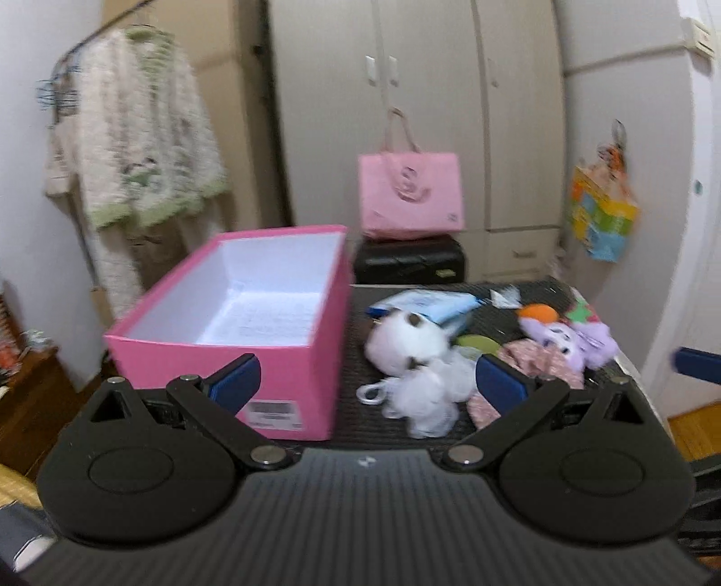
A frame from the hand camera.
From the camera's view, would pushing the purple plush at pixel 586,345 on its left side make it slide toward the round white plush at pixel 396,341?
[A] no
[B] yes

A

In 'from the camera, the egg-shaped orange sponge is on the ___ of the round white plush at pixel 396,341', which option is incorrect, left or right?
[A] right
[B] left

B

